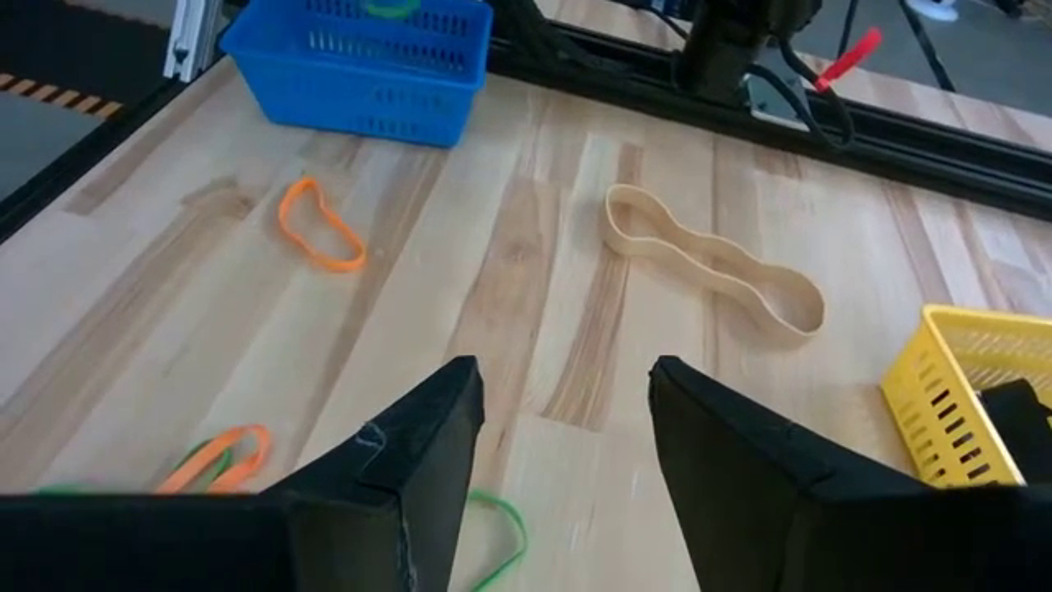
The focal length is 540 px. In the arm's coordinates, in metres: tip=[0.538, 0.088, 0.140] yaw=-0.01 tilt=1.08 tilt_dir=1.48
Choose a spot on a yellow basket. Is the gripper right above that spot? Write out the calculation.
Yellow basket: pixel (973, 351)
Spot straight below the gripper: (499, 565)
Offset right in the picture ≈ 0.245 m
Offset up in the picture ≈ 0.102 m
Picture right, in the arm's axes = (cos(yaw), sin(yaw)) = (cos(-0.01), sin(-0.01)) = (1.000, -0.010)
Picture up, in the arm's axes = (-sin(yaw), cos(yaw)) = (0.010, 1.000)
Move = offset right * picture right + offset up * picture up = 0.245 * (1.000, -0.010) + 0.102 * (0.010, 1.000) = (0.246, 0.100) m
Goal = tip + move = (0.538, 0.088) + (0.246, 0.100) = (0.784, 0.188) m
Distance to move = sqrt(0.246^2 + 0.100^2) = 0.266 m
Lined up (within 0.02 m)? 0.266 >= 0.02, so no
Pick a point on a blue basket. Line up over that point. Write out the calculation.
Blue basket: pixel (349, 71)
Spot straight below the gripper: (499, 565)
Offset right in the picture ≈ -0.104 m
Offset up in the picture ≈ 0.245 m
Picture right, in the arm's axes = (cos(yaw), sin(yaw)) = (cos(-0.01), sin(-0.01)) = (1.000, -0.010)
Picture up, in the arm's axes = (-sin(yaw), cos(yaw)) = (0.010, 1.000)
Move = offset right * picture right + offset up * picture up = -0.104 * (1.000, -0.010) + 0.245 * (0.010, 1.000) = (-0.102, 0.246) m
Goal = tip + move = (0.538, 0.088) + (-0.102, 0.246) = (0.436, 0.334) m
Distance to move = sqrt((-0.102)^2 + 0.246^2) = 0.266 m
Lined up to begin with (within 0.02 m)? 0.266 >= 0.02, so no
